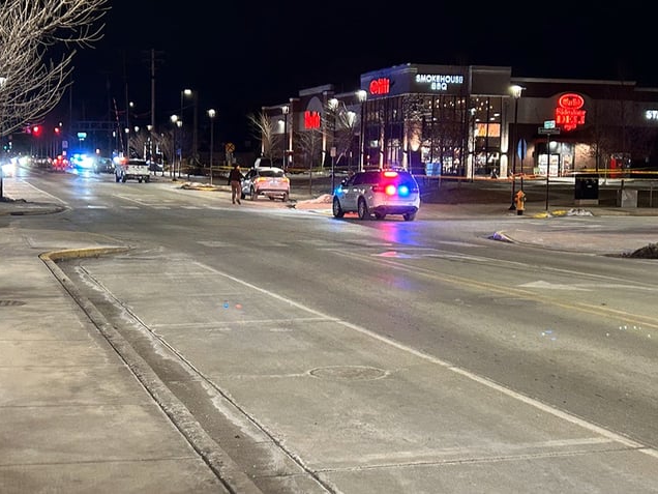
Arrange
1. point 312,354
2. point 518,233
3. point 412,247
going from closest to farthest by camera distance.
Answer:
point 312,354, point 412,247, point 518,233

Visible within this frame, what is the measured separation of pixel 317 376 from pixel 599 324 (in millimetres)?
4356

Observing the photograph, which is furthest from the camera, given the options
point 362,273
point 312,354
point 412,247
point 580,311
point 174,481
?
point 412,247

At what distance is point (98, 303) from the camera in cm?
1283

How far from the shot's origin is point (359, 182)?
3292 cm

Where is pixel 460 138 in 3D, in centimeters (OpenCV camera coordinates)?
(981, -808, 6948)

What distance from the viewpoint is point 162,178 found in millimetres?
78364

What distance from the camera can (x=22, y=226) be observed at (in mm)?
26523

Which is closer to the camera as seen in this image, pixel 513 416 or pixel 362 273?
pixel 513 416

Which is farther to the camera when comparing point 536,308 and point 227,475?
point 536,308

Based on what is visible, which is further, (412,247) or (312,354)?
(412,247)

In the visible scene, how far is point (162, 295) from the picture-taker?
1371 centimetres

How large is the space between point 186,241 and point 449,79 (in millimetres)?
55755

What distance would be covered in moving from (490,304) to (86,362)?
6.23 metres

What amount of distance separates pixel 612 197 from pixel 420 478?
1871 inches

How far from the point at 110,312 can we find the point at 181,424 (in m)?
5.84

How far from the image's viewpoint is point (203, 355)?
31.3 ft

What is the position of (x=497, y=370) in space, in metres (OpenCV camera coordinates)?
(1.59, 1.17, 8.85)

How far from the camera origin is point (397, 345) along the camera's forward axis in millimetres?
10024

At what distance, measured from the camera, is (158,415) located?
678 centimetres

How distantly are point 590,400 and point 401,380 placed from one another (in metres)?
1.64

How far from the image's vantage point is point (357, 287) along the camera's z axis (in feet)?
48.0

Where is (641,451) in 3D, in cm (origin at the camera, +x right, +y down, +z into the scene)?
(212, 138, 633)
